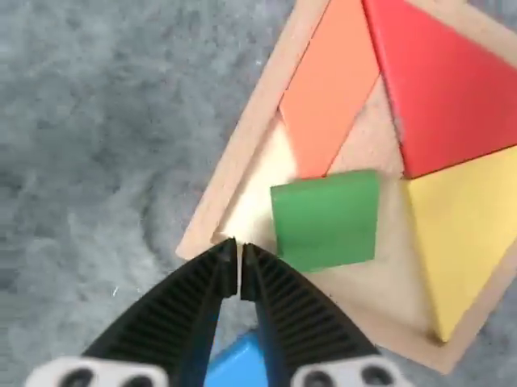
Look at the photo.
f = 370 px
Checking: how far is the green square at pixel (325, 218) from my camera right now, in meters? 0.135
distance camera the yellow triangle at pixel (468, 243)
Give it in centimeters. 14.1
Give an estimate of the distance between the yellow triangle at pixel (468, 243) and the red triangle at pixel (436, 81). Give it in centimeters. 6.2
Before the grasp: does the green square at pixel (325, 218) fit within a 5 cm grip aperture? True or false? True.
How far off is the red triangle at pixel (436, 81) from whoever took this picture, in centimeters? 12.9
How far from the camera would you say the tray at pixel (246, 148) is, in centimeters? 13.2
